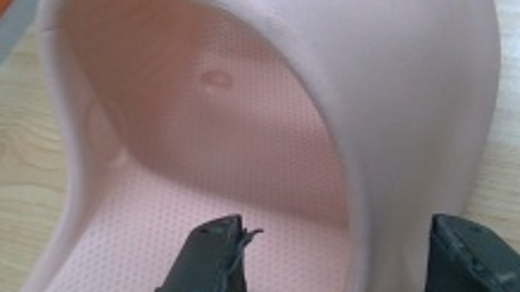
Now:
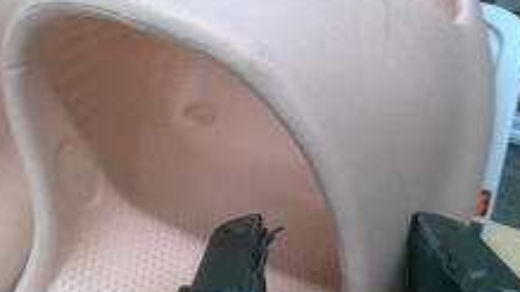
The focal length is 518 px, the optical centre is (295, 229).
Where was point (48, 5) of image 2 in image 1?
moved
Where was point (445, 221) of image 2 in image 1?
on the gripper
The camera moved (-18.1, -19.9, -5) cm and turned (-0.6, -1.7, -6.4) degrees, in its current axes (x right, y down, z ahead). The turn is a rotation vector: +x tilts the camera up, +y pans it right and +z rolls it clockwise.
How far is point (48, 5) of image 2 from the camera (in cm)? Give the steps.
Same point in image 1: it moved, so can't triangulate
Estimated depth ≈ 9.5 cm
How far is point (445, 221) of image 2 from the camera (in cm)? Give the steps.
Same point in image 1: it moves with the camera, so can't triangulate
Estimated depth ≈ 9.8 cm
